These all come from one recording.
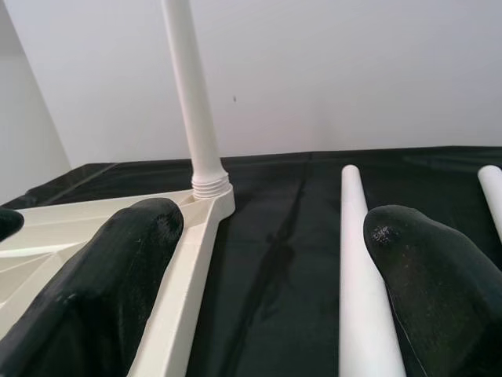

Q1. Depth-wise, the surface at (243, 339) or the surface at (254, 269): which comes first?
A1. The surface at (243, 339).

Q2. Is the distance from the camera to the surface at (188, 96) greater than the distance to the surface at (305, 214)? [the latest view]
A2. No.

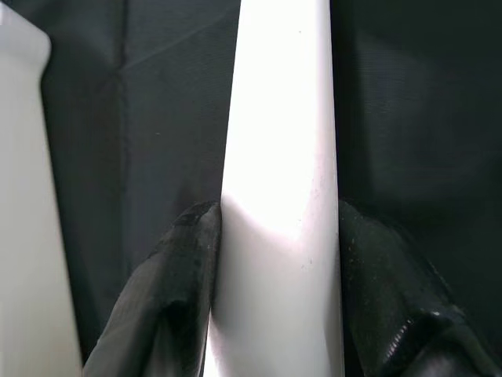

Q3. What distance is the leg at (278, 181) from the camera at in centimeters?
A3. Roughly 8.6 centimetres.

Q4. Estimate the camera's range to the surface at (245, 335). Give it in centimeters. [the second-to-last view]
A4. Roughly 24.3 centimetres.

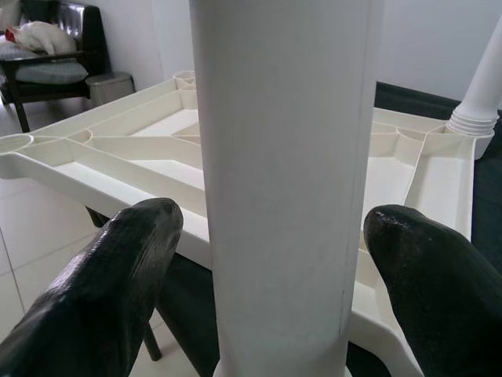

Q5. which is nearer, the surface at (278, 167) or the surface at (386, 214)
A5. The surface at (278, 167).

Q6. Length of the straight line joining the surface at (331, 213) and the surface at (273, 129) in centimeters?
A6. Roughly 2.4 centimetres.

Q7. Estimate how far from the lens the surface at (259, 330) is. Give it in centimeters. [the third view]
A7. Roughly 8.4 centimetres.

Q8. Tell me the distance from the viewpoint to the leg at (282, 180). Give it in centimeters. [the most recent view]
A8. Roughly 6.9 centimetres.

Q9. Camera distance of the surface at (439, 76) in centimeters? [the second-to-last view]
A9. Roughly 10.6 centimetres.

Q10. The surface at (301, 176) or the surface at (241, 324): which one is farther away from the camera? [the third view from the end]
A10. The surface at (301, 176).

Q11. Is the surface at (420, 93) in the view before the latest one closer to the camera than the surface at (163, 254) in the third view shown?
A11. No.

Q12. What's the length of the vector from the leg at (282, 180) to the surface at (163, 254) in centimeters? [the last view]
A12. Roughly 4.0 centimetres.

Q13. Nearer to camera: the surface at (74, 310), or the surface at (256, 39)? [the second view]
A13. The surface at (256, 39).

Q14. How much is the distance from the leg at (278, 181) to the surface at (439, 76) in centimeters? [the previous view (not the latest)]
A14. Roughly 6.9 centimetres.

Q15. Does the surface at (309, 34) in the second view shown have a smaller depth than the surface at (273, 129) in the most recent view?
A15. No.

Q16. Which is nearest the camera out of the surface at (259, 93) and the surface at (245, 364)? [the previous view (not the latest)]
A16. The surface at (245, 364).

